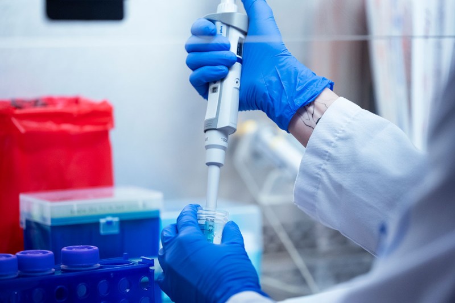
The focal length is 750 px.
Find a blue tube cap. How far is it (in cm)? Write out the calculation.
Pixel: (80, 257)
Edges: (61, 259), (99, 256)
Size in the image = sqrt((99 - 61)^2 + (259 - 256)^2) = 38 px
Actual size: about 3.1 cm
Depth = focal length * actual size / size in the image = 750 * 3.1 / 38 = 61.2 cm
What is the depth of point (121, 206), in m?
0.77
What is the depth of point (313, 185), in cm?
73.1
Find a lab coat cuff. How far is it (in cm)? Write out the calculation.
Pixel: (321, 153)
Edges: (300, 207), (344, 98)
Size in the image = sqrt((344 - 300)^2 + (207 - 98)^2) = 118 px
Actual size: about 11.4 cm
Depth = focal length * actual size / size in the image = 750 * 11.4 / 118 = 72.5 cm
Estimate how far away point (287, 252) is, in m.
1.01
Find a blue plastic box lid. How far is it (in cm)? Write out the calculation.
Pixel: (89, 204)
Edges: (20, 209), (161, 201)
Size in the image = sqrt((161 - 20)^2 + (209 - 201)^2) = 141 px
Actual size: about 14.4 cm
Depth = focal length * actual size / size in the image = 750 * 14.4 / 141 = 76.6 cm
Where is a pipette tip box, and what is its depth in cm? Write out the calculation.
Pixel: (93, 220)
Edges: (20, 219), (159, 221)
Size in the image = sqrt((159 - 20)^2 + (221 - 219)^2) = 139 px
Actual size: about 14.0 cm
Depth = focal length * actual size / size in the image = 750 * 14.0 / 139 = 75.5 cm
